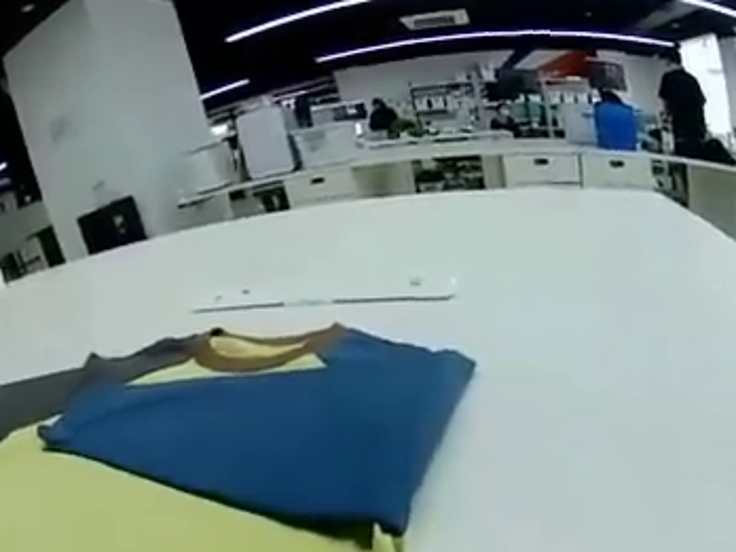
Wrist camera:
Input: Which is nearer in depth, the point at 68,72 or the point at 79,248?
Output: The point at 68,72.
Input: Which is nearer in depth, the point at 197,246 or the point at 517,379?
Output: The point at 517,379.
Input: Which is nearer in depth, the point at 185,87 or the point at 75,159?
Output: The point at 75,159.
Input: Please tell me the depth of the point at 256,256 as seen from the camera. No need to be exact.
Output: 69 cm.
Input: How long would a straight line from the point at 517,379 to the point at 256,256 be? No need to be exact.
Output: 50 cm.
